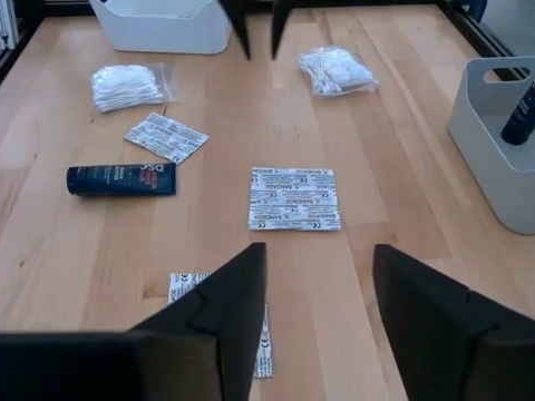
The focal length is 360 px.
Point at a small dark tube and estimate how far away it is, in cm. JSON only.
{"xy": [119, 179], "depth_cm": 36.6}
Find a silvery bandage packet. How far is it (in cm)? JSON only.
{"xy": [169, 138], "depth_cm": 43.2}
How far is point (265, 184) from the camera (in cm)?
38.9
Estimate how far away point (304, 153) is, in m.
0.42
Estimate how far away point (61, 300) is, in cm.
30.3
